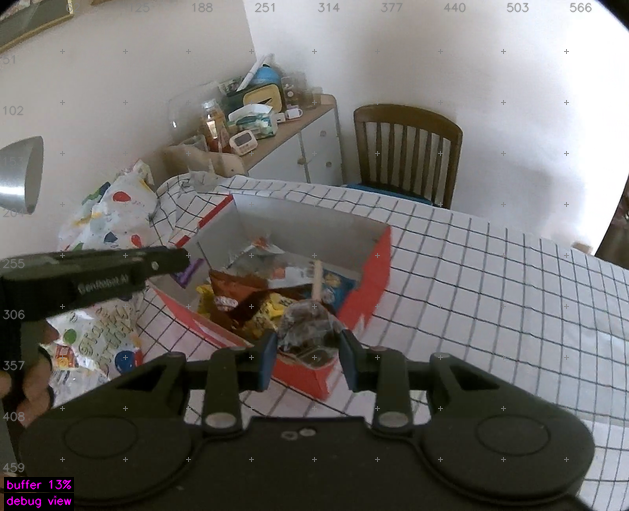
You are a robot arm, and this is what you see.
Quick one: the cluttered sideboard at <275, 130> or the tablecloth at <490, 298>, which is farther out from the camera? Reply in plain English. The cluttered sideboard is the farther one.
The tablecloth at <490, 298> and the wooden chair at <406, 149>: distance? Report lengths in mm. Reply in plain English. Approximately 834 millimetres.
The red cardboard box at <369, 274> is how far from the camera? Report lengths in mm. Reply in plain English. I'd say 318 millimetres.
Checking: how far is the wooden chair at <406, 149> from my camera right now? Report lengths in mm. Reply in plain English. 1020 millimetres.
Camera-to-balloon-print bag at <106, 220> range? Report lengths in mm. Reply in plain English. Roughly 521 millimetres.
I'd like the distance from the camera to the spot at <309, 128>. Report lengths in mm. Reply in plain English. I'd say 924 millimetres.
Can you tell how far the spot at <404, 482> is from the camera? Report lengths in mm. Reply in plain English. Maybe 38 millimetres.
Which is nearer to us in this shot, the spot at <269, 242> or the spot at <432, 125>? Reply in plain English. The spot at <269, 242>.
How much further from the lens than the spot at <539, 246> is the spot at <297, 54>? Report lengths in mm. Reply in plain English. The gap is 544 millimetres.
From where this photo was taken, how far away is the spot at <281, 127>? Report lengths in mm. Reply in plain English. 903 millimetres or so.
